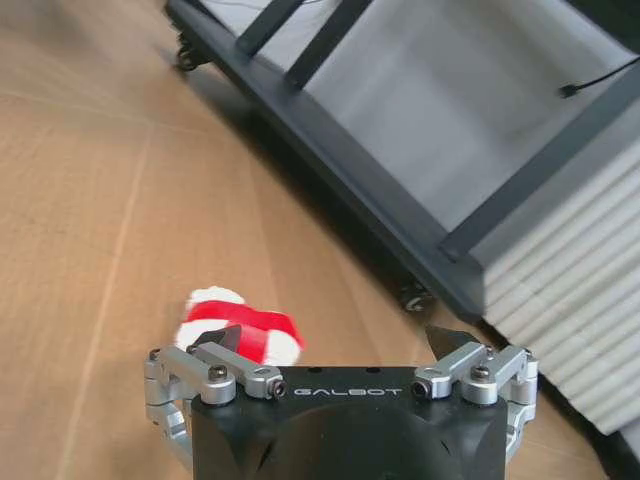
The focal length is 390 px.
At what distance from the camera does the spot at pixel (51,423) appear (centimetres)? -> Approx. 16.4 cm
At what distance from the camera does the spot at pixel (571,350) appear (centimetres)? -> Approx. 73.7 cm
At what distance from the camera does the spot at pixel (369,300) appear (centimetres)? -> Approx. 51.8 cm
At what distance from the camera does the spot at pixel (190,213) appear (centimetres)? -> Approx. 36.5 cm
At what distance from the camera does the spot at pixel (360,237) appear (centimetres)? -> Approx. 69.3 cm
